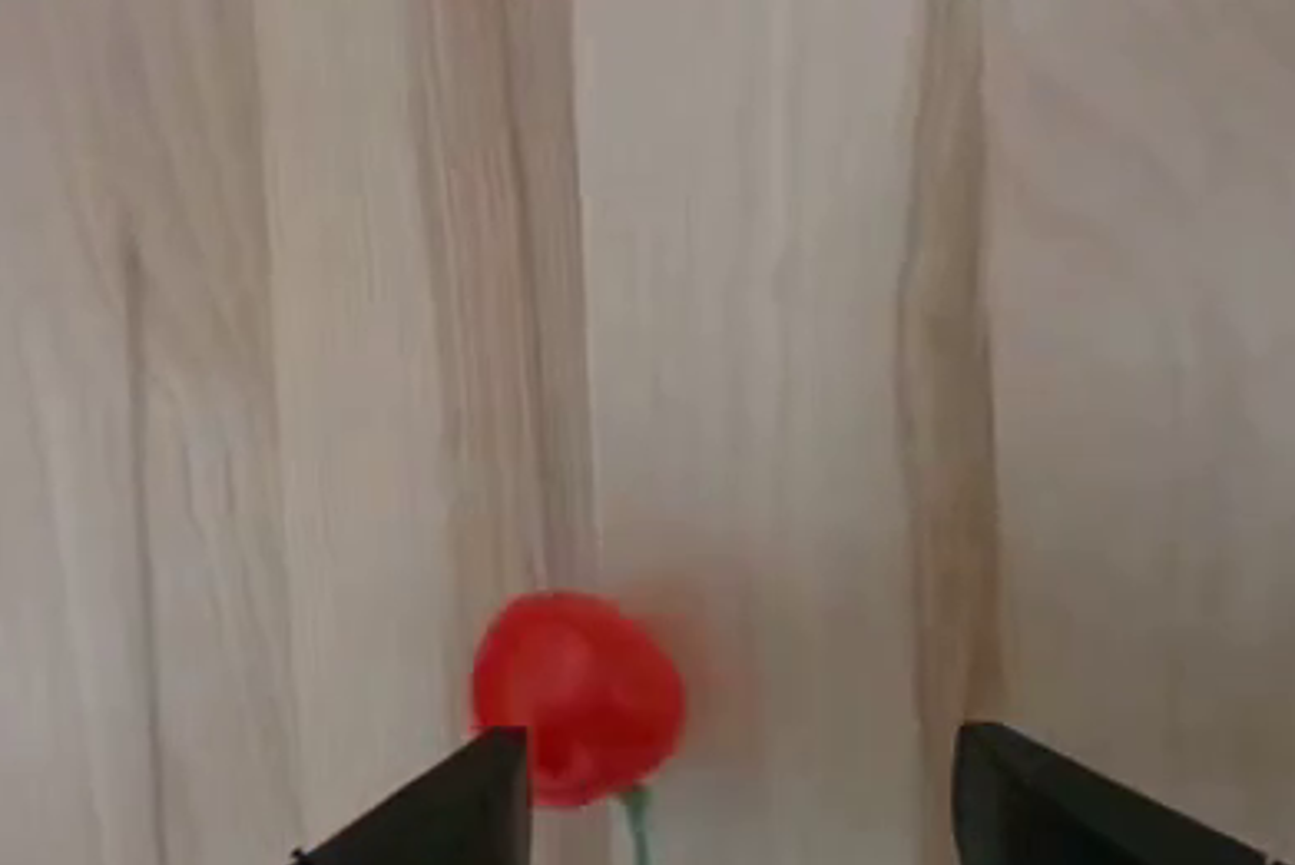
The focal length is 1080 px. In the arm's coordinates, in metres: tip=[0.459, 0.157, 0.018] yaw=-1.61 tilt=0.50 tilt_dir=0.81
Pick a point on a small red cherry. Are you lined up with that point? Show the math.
Small red cherry: pixel (581, 687)
Spot straight below the gripper: (787, 738)
Gap right in the image ≈ -0.020 m
Gap up in the image ≈ 0.007 m
Image right, in the arm's axes = (cos(yaw), sin(yaw)) = (cos(-1.61), sin(-1.61)) = (-0.039, -0.999)
Image up, in the arm's axes = (-sin(yaw), cos(yaw)) = (0.999, -0.039)
Move = gap right × image right + gap up × image up = -0.020 × (-0.039, -0.999) + 0.007 × (0.999, -0.039) = (0.008, 0.020) m
Target = tip + move = (0.459, 0.157) + (0.008, 0.020) = (0.467, 0.177) m
Distance to move = √(0.008² + 0.020²) = 0.022 m
Lined up (within 0.02 m)? 0.022 ≥ 0.02, so no
